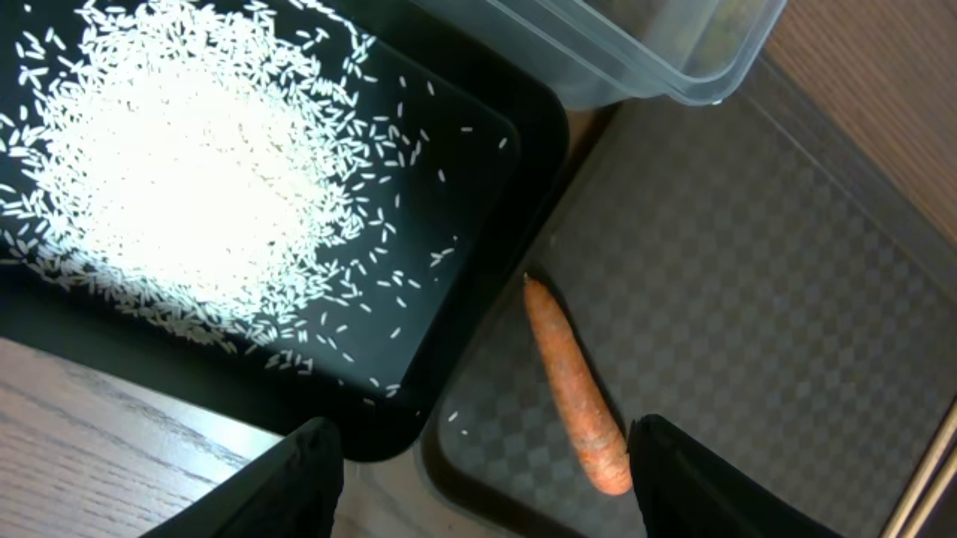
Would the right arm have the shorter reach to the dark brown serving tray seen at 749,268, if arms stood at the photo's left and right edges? yes
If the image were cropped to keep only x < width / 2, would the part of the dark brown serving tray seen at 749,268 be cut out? yes
